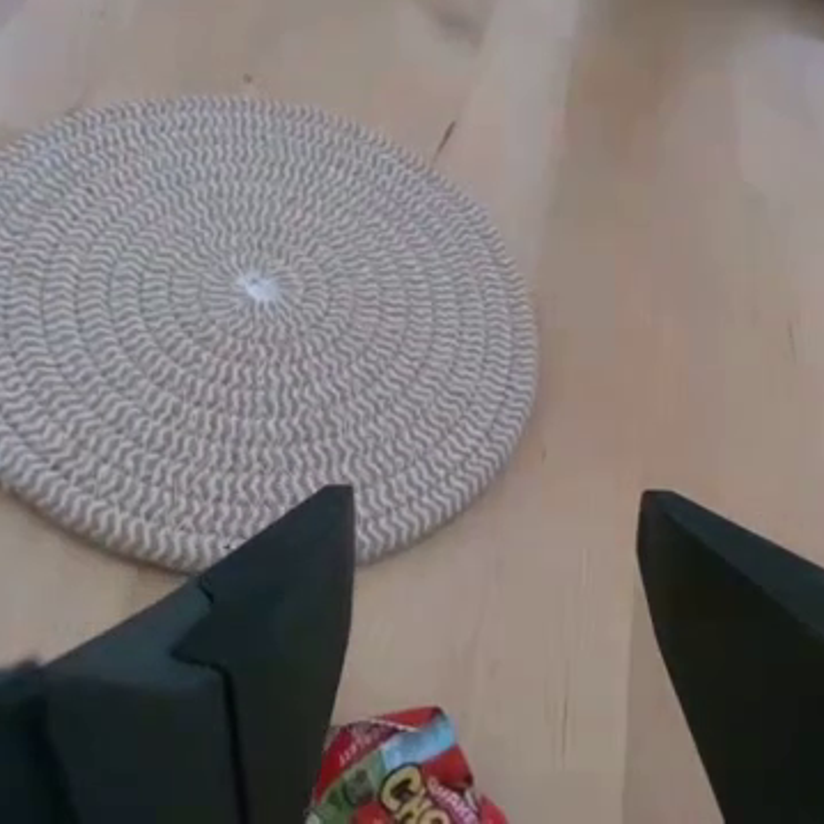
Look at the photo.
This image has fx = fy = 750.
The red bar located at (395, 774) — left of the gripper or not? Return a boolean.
true
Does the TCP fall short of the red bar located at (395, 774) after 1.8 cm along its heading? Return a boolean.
true
